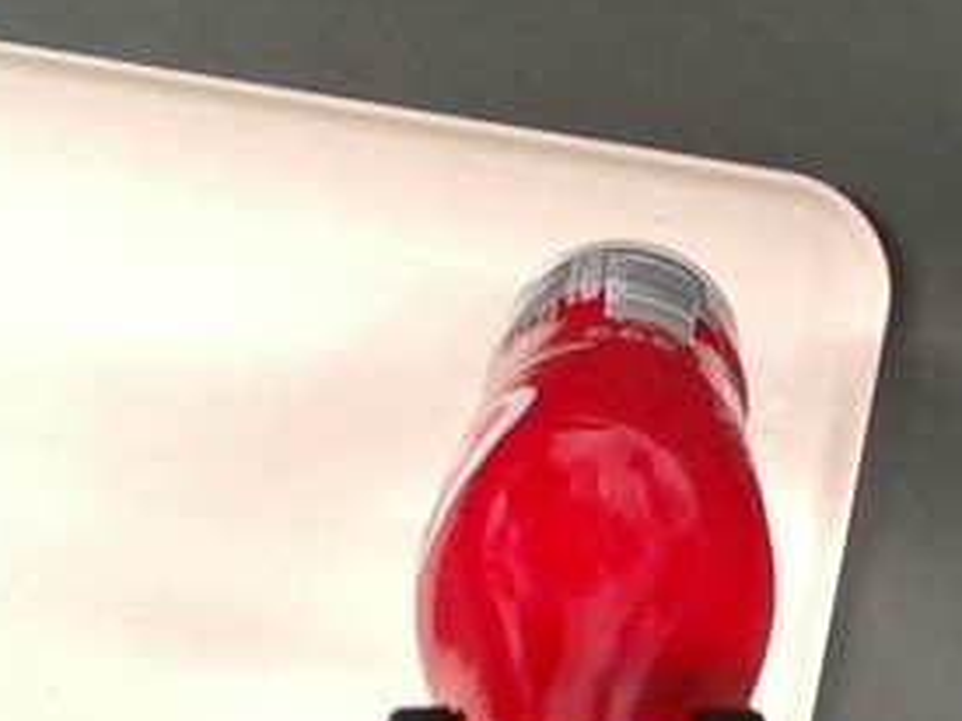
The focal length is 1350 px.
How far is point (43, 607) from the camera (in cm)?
44.1
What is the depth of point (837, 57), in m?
0.408
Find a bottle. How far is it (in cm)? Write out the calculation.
Pixel: (599, 551)
Endpoints: (433, 684), (752, 691)
Size in the image = √((752 − 433)² + (691 − 684)²) = 319 px
Actual size ≈ 3.9 cm
Distance from the camera = focal length × actual size ÷ size in the image = 1350 × 3.9 ÷ 319 = 16.5 cm
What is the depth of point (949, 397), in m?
0.408
